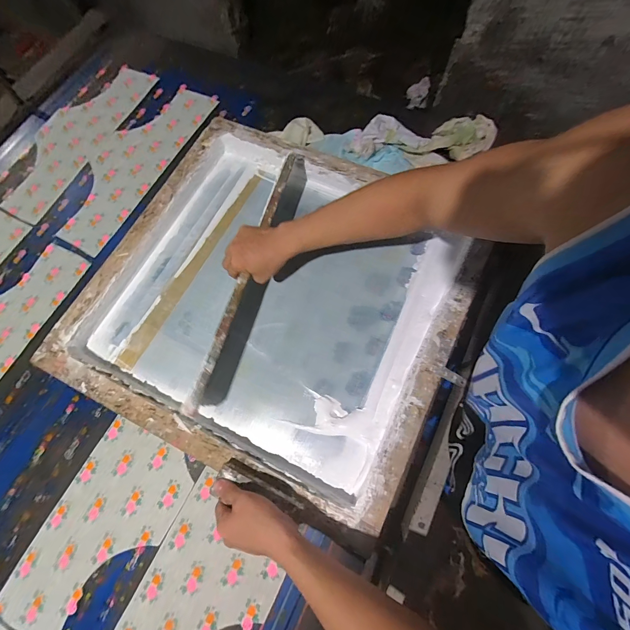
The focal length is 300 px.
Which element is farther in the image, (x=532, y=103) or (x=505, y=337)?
(x=532, y=103)

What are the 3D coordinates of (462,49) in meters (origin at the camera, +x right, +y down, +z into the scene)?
(0.489, -0.881, 0.996)

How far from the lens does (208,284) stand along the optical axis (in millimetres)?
606

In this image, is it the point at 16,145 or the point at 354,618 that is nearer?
the point at 354,618

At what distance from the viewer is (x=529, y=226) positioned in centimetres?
25.8

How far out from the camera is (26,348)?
593mm

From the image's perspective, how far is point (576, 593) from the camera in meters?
0.199

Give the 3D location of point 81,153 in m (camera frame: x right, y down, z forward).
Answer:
(-0.568, -0.393, 0.732)

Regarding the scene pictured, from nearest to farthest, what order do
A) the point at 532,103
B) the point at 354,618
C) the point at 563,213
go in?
1. the point at 563,213
2. the point at 354,618
3. the point at 532,103

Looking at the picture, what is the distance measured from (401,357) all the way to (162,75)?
0.942 meters

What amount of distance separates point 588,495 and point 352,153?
0.658 metres

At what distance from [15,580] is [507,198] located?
861mm

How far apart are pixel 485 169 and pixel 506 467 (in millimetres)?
308

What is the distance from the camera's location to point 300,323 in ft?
1.856

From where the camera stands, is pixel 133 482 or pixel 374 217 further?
pixel 133 482

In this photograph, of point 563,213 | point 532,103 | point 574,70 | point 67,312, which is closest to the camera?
point 563,213

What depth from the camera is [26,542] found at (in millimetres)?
491

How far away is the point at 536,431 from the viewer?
277 millimetres

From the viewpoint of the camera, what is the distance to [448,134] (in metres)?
0.638

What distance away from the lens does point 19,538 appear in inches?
19.35

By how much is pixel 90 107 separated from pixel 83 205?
0.292m

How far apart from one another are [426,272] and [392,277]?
0.066m

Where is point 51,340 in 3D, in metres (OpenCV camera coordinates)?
(-0.477, 0.046, 0.544)
